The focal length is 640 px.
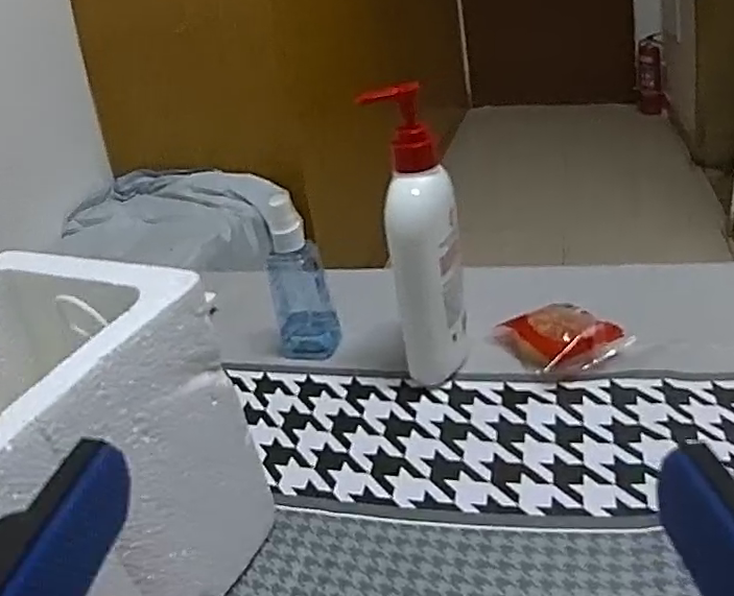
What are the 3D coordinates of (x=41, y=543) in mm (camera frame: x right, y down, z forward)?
(-48, 36, 80)

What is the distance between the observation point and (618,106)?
3.507 metres

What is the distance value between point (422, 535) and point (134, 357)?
7.19 inches

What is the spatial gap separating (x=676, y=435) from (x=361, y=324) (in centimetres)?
26.3

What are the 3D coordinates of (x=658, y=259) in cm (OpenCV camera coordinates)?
(96.4, -12.0, 196.8)

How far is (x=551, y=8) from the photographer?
3.379 m

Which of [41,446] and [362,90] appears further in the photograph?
[362,90]

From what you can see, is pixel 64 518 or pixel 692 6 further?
pixel 692 6

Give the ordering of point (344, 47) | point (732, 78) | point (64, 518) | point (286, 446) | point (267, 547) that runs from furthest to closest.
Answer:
point (732, 78), point (344, 47), point (286, 446), point (267, 547), point (64, 518)

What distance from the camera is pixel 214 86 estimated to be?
148.6cm

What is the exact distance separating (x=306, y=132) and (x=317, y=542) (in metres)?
1.367

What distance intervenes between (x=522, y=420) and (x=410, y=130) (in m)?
0.193

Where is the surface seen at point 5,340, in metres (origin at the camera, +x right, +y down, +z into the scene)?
(-0.216, 0.028, 0.339)

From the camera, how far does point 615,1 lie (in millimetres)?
3242

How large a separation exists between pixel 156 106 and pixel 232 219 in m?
0.441

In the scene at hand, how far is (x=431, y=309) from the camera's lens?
40.8 centimetres

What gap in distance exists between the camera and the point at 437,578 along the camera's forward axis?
303mm

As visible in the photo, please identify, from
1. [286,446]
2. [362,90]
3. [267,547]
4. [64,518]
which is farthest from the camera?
[362,90]

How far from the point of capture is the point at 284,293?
0.470 meters

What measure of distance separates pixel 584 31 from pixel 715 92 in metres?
1.277

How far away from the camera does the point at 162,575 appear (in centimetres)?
26.0

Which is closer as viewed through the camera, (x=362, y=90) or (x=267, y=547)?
(x=267, y=547)

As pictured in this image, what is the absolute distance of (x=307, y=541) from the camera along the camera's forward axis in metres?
0.338
